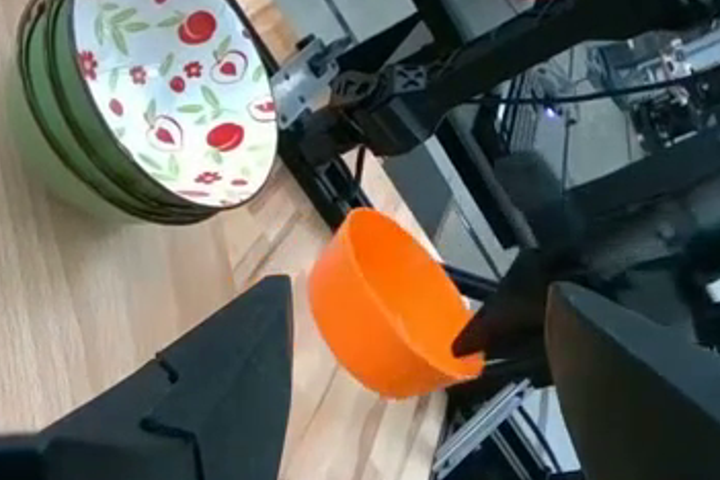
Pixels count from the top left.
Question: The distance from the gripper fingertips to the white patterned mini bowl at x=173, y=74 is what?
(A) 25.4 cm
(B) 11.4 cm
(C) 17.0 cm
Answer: A

